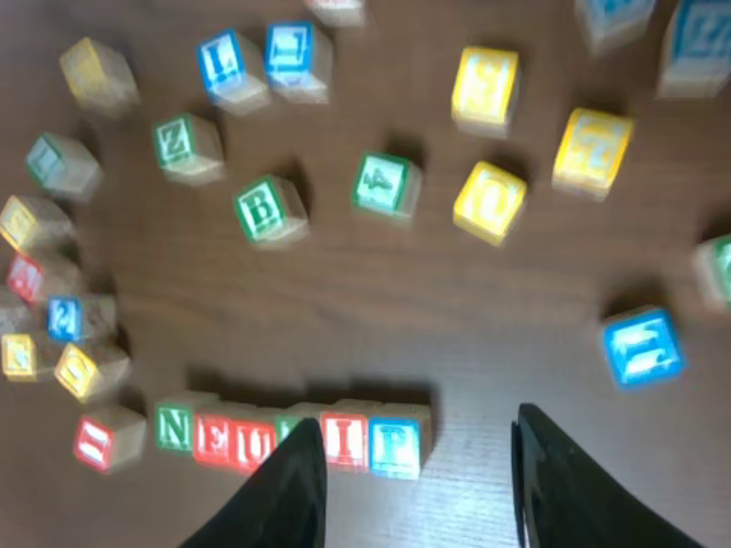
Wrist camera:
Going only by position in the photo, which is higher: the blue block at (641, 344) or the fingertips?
In the photo, the blue block at (641, 344) appears higher than the fingertips.
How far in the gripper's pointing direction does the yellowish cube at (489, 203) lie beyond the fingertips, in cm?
18.0 centimetres ahead.
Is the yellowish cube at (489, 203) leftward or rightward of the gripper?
Right, as far as I can tell.
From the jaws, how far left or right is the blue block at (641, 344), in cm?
Estimate: 11.4 centimetres right.
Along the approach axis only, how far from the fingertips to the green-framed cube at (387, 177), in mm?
201 millimetres.
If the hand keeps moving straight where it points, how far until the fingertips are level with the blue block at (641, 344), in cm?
13.1 centimetres or so.
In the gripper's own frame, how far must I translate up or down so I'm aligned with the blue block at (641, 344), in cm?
The gripper should go 6.0 centimetres down.
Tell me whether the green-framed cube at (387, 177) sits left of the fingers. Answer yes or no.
yes
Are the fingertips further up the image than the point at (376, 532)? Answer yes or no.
Yes.
